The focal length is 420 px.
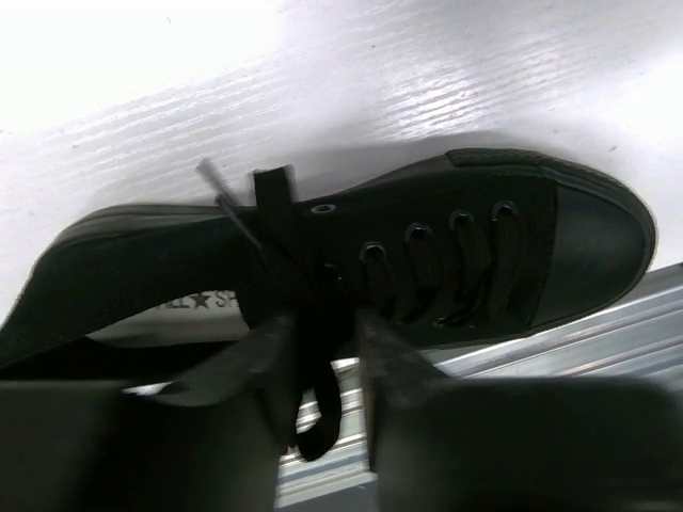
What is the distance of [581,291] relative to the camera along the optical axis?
16.5cm

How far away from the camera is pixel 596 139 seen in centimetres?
18.1

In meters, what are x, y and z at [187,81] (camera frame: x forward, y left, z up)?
(0.154, 0.059, 0.067)

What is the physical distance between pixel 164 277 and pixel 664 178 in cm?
22.2

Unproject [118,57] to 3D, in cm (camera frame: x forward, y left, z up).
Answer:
(14.8, 8.1, 7.3)

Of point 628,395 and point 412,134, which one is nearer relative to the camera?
point 628,395

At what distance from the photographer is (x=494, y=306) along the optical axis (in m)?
0.16

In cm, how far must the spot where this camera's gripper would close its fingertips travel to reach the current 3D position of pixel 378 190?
4.6

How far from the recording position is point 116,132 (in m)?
0.16

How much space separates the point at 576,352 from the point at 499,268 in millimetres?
134

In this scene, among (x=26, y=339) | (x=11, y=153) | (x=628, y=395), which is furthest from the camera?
(x=11, y=153)

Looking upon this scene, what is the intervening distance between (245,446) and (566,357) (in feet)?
0.76

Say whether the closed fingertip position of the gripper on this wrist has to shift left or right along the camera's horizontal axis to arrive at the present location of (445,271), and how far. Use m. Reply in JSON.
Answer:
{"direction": "right", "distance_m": 0.042}

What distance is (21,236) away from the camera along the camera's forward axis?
0.18 metres

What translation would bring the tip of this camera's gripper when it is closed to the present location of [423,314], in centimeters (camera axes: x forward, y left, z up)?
(0.5, -3.5, -0.3)

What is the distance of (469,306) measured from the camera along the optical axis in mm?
159

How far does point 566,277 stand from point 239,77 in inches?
5.74

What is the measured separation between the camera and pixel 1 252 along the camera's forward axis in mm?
180

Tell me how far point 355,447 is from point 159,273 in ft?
0.61

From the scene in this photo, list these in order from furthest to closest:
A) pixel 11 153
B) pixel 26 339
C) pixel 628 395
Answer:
pixel 11 153 > pixel 26 339 > pixel 628 395

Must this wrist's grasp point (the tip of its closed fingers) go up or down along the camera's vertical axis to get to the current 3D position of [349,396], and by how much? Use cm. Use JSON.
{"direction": "down", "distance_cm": 6.2}

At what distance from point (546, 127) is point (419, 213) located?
79 mm

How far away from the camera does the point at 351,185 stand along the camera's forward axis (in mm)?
181

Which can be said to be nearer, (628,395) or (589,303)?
(628,395)

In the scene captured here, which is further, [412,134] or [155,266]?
[412,134]

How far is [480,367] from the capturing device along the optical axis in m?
0.24

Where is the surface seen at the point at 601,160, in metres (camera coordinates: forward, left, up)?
(0.186, -0.116, 0.046)
